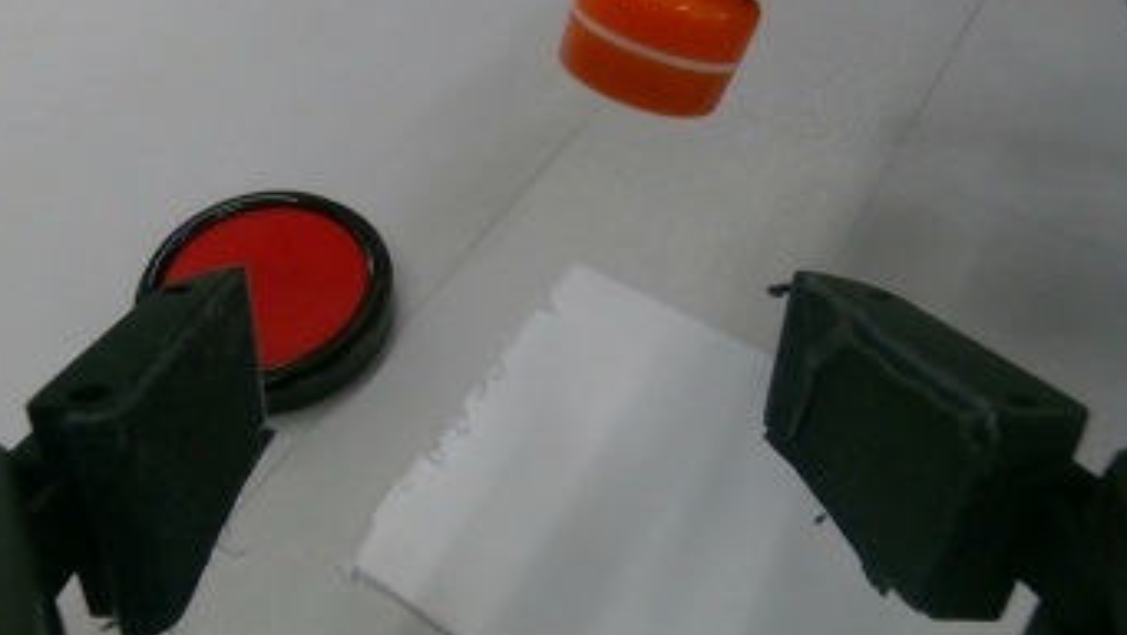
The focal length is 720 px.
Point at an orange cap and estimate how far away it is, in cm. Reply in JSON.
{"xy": [656, 38], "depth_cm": 9.4}
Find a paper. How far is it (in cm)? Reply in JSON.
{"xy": [599, 537], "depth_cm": 16.6}
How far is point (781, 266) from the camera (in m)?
0.21
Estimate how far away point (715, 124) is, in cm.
24.2
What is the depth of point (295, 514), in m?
0.17
